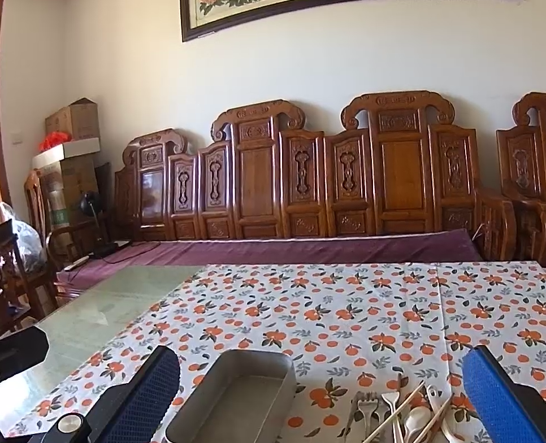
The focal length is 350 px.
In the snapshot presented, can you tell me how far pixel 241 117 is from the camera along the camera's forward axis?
1753 millimetres

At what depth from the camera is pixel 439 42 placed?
132.9 cm

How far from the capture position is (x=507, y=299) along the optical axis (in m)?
0.599

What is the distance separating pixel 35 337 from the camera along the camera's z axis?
0.799 feet

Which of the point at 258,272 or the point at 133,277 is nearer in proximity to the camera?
the point at 258,272

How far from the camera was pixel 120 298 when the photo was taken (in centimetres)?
94.3

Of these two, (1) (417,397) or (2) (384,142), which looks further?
(2) (384,142)

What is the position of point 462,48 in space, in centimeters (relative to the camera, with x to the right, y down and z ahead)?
(83.1, -82.7, 129.4)

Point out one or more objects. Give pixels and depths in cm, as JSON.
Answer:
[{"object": "empty tin", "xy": [232, 420], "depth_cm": 43.4}, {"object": "table", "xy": [537, 323], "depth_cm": 49.2}]

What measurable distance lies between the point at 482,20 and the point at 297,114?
3.381 feet

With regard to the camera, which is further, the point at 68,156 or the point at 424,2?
the point at 68,156

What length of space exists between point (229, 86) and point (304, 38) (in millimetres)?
474

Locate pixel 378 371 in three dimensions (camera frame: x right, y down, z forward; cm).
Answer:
(16.1, 23.3, 48.8)

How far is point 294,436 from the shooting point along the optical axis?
0.391 m

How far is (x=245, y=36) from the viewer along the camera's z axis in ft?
5.516

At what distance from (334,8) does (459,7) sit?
0.602 meters

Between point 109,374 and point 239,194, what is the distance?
128.8 cm

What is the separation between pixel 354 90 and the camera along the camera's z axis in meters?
1.545
